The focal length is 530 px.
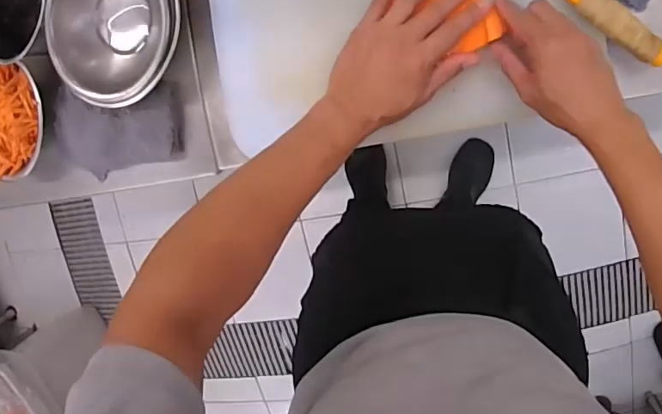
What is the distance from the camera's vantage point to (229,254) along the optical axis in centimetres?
37.9

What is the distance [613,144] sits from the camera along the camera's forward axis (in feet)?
1.254

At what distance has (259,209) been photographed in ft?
1.351

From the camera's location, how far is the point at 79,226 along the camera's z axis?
1.597 metres

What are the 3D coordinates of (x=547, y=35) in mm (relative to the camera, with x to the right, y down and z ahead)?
(179, -142, 398)

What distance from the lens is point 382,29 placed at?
44.9cm

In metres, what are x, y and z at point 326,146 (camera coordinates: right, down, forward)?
(-0.004, -0.052, 0.459)

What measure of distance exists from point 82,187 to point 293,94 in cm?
31.7

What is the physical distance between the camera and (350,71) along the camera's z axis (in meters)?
0.460

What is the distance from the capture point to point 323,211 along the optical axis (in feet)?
4.429

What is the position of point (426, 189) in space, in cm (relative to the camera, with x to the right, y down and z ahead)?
(24.8, -4.5, 137.0)

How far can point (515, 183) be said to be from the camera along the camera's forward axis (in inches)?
52.37

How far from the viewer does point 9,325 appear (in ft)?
5.620
